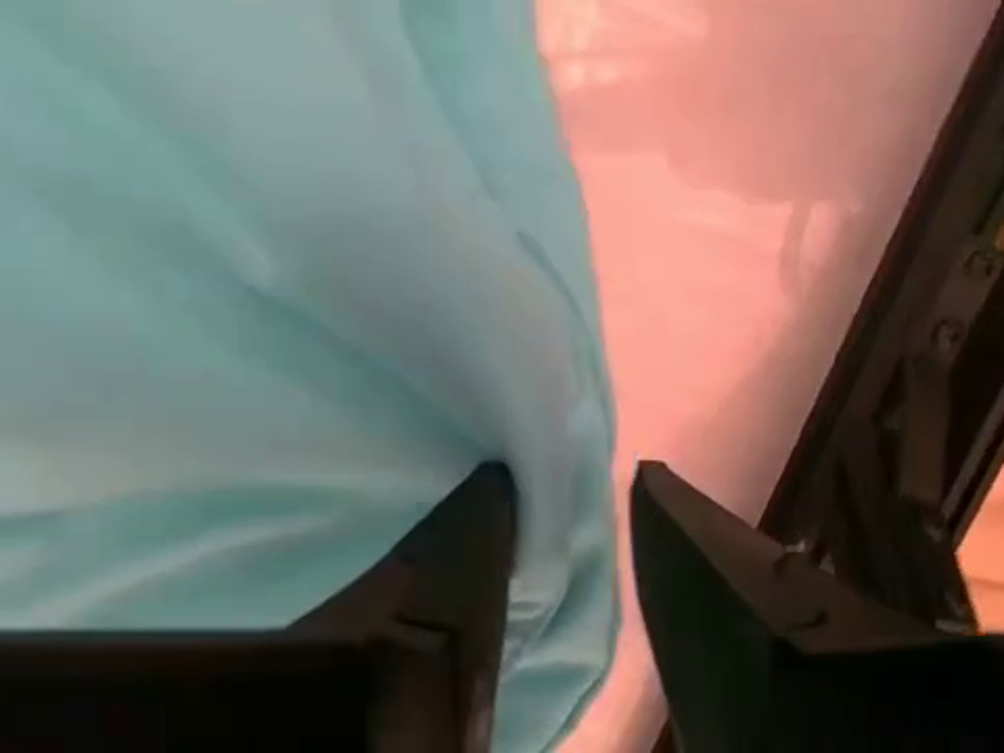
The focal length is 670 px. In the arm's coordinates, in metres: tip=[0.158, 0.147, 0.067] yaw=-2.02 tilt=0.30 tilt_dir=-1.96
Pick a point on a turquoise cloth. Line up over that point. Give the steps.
Turquoise cloth: pixel (214, 302)
Where the gripper would land: (522, 433)
Error right in the picture ≈ -0.054 m
Error up in the picture ≈ 0.026 m
Picture right, in the arm's axes = (cos(yaw), sin(yaw)) = (cos(-2.02), sin(-2.02)) = (-0.434, -0.901)
Picture up, in the arm's axes = (-sin(yaw), cos(yaw)) = (0.901, -0.434)
Move = error right × picture right + error up × picture up = -0.054 × (-0.434, -0.901) + 0.026 × (0.901, -0.434) = (0.047, 0.037) m
Target = tip + move = (0.158, 0.147) + (0.047, 0.037) = (0.205, 0.184) m
Length of the move = √(0.047² + 0.037²) = 0.060 m
Lined up before the move (within 0.02 m)? 0.060 ≥ 0.02, so no
